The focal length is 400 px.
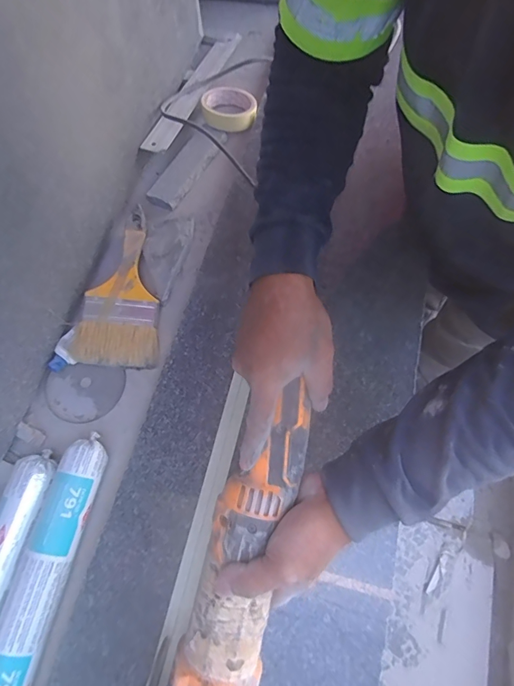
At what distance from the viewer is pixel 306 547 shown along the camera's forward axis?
0.985 ft

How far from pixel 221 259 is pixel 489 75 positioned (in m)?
0.375

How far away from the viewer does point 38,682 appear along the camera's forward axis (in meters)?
0.400

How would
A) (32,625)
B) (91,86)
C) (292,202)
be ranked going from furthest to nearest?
(91,86)
(32,625)
(292,202)

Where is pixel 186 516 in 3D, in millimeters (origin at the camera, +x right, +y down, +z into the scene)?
(-77, 190, 439)

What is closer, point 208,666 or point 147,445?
point 208,666

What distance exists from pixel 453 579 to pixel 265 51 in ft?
4.273

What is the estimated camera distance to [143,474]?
0.455 m

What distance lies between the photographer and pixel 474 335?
585 mm

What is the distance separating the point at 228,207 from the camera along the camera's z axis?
586 mm

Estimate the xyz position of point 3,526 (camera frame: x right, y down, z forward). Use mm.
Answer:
(-266, 192, 421)

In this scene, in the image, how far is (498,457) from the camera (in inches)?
11.24

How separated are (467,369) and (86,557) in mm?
439

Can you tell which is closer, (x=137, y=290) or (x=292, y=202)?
(x=292, y=202)

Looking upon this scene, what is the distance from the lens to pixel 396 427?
0.324m

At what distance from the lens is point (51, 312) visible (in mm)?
494

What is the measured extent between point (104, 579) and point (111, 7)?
0.645 m

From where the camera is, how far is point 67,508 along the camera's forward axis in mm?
425

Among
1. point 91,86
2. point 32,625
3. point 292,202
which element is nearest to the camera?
point 292,202

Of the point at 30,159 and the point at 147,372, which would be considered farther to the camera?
the point at 147,372

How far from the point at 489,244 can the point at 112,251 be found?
488mm

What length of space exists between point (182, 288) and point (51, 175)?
0.684 feet

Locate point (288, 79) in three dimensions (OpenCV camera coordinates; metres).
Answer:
(0.027, -0.221, 0.337)
